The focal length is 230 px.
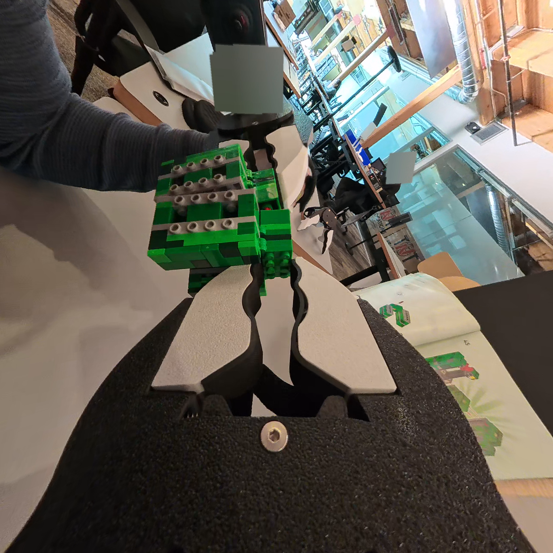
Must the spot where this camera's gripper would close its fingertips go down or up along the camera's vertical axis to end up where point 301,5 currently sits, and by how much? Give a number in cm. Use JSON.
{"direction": "up", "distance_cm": 525.8}

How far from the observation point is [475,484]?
0.152 ft

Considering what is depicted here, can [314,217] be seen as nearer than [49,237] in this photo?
No

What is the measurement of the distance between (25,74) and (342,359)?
33.0 centimetres

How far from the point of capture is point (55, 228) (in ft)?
0.922

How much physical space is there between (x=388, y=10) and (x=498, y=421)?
25.512 feet

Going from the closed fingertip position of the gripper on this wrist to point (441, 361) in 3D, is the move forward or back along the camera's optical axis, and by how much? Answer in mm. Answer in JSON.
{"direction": "forward", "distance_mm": 260}

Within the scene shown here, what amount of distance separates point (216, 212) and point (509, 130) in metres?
6.391

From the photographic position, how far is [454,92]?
14.281 ft

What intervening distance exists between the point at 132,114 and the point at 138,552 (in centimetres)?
63.0

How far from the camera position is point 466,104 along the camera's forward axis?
490.3 cm

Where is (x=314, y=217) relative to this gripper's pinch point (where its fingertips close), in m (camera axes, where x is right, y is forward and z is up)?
(0.128, 0.640, 0.191)

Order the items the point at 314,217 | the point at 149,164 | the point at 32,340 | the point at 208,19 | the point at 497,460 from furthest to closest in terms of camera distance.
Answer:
1. the point at 314,217
2. the point at 497,460
3. the point at 149,164
4. the point at 32,340
5. the point at 208,19

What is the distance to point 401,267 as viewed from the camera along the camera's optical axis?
2306 millimetres

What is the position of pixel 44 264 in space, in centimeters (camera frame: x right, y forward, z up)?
(-25.8, 25.8, 1.3)

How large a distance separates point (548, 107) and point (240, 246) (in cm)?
627.4

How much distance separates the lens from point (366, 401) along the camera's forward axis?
0.060 m

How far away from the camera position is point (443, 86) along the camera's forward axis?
403.6 cm

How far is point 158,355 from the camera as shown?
71 millimetres

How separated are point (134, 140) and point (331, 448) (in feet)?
1.105

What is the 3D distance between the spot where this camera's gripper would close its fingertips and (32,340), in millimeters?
262

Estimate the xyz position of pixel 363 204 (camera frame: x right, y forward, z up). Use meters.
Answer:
(1.322, 3.509, 1.083)

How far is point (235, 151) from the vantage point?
128 mm

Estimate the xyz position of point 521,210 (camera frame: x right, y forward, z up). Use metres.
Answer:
(3.869, 3.668, 1.045)

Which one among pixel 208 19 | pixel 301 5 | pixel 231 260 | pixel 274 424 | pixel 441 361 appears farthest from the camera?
pixel 301 5

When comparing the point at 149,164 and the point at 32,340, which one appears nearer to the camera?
the point at 32,340
